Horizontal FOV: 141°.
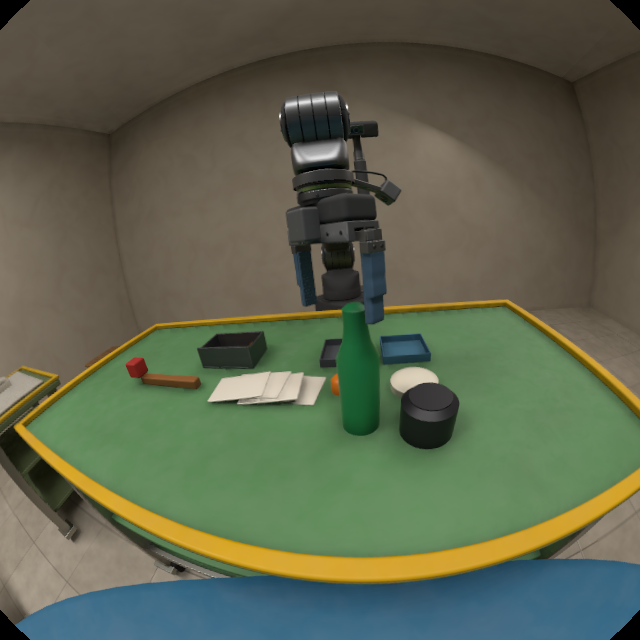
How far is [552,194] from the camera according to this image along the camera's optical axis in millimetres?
2066

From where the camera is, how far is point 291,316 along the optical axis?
2.718 ft

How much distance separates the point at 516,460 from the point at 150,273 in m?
4.123

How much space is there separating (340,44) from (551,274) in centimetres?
390.3

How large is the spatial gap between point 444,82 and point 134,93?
3.809 meters

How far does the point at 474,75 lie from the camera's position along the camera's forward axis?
1.708 m

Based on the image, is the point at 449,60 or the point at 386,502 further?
the point at 449,60

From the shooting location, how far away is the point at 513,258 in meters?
2.476

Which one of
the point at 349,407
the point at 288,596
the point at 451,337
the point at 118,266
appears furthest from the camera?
the point at 118,266

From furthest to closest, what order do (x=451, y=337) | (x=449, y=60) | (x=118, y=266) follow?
(x=118, y=266), (x=449, y=60), (x=451, y=337)

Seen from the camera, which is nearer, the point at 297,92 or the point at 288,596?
the point at 288,596

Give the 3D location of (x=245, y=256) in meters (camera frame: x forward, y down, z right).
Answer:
(2.942, -0.754, -0.884)

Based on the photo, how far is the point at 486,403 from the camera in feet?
1.136

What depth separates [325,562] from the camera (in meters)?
0.161

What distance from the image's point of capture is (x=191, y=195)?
273.6cm

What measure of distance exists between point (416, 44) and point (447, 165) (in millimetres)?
1712

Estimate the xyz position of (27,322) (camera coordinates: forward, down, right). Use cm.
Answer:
(160.4, 2.9, -334.9)

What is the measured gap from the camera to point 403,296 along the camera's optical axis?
2.861m

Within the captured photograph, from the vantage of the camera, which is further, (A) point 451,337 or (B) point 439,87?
(B) point 439,87

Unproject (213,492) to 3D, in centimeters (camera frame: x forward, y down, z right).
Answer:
(26.0, 21.8, -13.5)

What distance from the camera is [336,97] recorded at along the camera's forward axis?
0.663 feet

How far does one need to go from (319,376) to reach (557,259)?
373.2 cm

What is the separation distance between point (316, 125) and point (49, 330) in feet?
12.195
